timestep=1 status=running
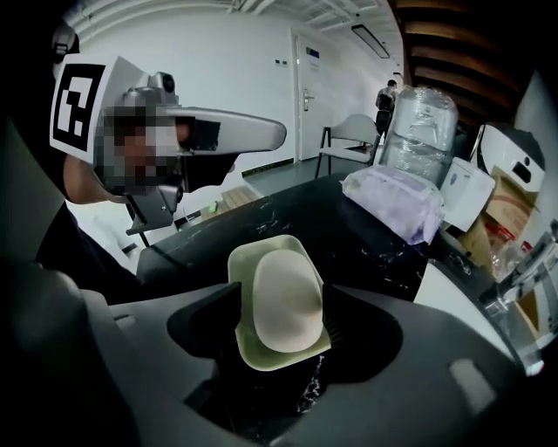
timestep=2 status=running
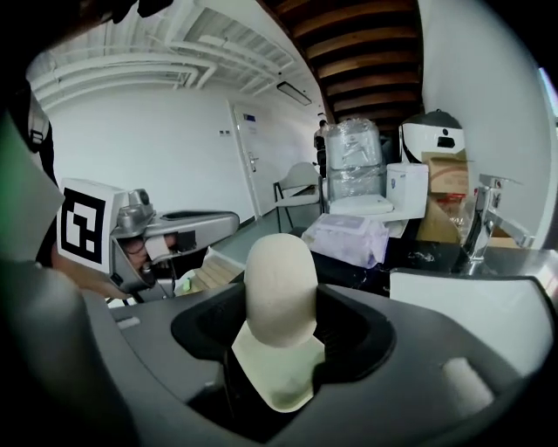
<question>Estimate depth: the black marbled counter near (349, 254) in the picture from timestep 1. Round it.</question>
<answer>About 16 cm.</answer>
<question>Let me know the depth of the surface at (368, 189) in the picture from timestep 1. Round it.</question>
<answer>Maybe 19 cm.</answer>
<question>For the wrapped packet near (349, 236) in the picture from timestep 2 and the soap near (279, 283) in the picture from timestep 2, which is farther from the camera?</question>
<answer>The wrapped packet is the more distant one.</answer>
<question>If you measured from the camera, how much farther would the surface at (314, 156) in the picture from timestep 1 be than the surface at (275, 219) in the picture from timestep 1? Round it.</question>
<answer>By about 207 cm.</answer>
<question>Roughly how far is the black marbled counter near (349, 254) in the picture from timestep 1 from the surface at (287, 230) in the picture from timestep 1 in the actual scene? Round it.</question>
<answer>Around 9 cm.</answer>
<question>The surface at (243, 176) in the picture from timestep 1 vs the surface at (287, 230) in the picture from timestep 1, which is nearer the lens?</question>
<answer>Closer: the surface at (287, 230) in the picture from timestep 1</answer>
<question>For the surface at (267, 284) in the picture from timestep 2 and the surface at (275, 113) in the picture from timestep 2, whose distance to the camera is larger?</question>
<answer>Farther: the surface at (275, 113) in the picture from timestep 2</answer>
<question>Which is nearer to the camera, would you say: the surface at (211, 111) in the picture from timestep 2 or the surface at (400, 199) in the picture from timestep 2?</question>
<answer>The surface at (400, 199) in the picture from timestep 2 is closest.</answer>
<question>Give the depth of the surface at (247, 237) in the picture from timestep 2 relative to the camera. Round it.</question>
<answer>Approximately 187 cm.</answer>
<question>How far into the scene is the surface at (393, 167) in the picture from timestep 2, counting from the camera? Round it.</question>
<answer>74 cm, roughly.</answer>
